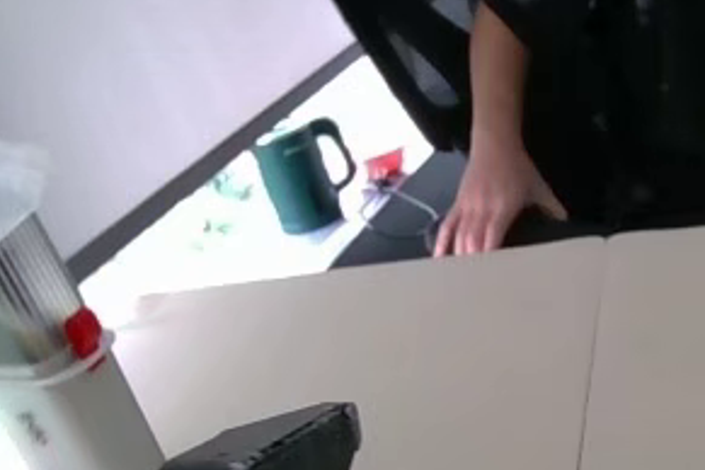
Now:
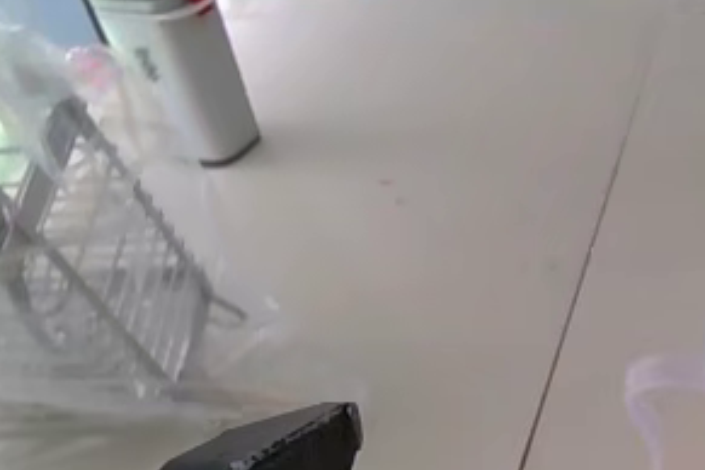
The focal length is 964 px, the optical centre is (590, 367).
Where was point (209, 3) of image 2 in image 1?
[101, 355]
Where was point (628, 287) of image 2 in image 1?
out of view
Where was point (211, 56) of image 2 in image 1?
[109, 409]
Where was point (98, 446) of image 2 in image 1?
out of view
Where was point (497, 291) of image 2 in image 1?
out of view
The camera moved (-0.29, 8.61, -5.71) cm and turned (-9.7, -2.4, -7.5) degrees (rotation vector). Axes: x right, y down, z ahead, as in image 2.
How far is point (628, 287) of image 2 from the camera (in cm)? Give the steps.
Same point in image 1: out of view, so can't triangulate
Estimated depth ≈ 46.1 cm
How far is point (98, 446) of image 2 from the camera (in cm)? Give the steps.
Same point in image 1: out of view, so can't triangulate
Estimated depth ≈ 39.7 cm
